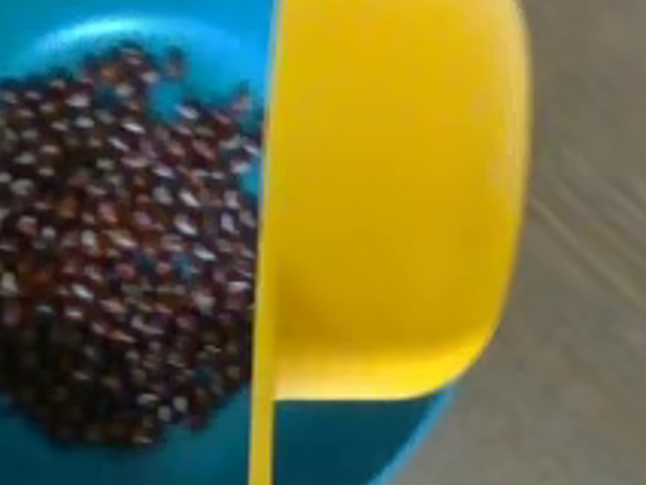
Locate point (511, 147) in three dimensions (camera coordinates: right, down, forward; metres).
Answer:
(0.021, -0.011, 0.111)

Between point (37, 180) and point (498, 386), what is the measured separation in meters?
0.167

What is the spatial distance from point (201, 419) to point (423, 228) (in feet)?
0.607

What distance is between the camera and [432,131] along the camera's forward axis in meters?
0.109

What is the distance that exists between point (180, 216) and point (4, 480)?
0.087 m

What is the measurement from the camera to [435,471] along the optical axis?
1.085 ft

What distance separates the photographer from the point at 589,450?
0.340 metres

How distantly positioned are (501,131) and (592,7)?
0.859 ft

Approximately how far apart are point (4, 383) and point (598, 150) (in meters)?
0.213

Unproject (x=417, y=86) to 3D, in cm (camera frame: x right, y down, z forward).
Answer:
(1.0, -1.7, 11.0)

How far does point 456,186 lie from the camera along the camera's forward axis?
0.109 meters

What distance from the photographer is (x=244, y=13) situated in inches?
10.74

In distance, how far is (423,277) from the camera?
108mm

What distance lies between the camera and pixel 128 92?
0.283m

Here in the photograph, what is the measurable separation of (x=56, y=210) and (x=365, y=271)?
0.606 feet

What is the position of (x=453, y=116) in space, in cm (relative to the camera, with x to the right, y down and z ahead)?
(1.4, -1.4, 11.0)

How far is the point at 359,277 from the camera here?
106 mm

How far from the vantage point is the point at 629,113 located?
0.351 meters
